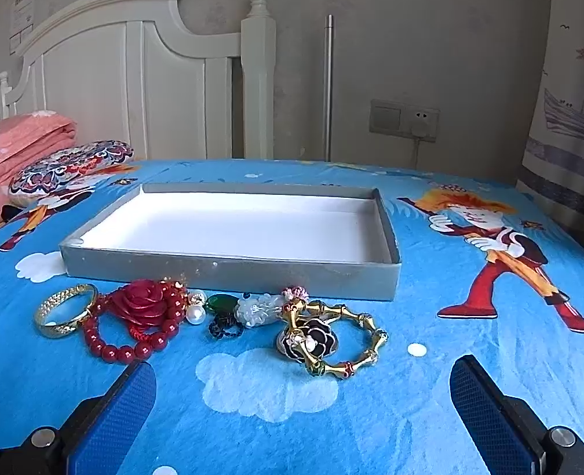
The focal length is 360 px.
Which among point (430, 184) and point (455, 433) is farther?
point (430, 184)

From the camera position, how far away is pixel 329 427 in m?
0.162

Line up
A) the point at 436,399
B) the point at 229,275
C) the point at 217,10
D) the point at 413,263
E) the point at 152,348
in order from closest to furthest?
the point at 436,399
the point at 152,348
the point at 229,275
the point at 413,263
the point at 217,10

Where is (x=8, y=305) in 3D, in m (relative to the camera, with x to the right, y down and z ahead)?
(-0.256, 0.055, 0.242)

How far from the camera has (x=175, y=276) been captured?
269mm

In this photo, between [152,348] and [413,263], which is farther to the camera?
[413,263]

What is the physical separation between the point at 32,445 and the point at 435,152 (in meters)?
0.937

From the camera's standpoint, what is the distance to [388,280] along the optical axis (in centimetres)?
25.0

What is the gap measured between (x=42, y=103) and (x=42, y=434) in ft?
5.479

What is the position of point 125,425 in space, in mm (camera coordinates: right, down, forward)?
(-46, 50, 80)

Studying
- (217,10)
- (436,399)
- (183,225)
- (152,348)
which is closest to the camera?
(436,399)

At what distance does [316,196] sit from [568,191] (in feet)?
1.447

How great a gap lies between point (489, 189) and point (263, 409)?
54.2 cm

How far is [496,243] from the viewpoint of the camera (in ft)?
1.155

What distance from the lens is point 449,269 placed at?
0.302 meters

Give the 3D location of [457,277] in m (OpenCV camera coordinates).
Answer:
(0.146, 0.034, 0.291)

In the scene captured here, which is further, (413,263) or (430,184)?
(430,184)

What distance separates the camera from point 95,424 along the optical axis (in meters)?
0.067

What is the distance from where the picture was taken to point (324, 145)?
2.826 feet

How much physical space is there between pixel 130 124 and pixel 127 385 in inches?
46.96

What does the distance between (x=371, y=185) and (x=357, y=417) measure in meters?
0.395

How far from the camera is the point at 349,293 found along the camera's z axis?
258 millimetres

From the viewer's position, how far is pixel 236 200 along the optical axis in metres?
0.411
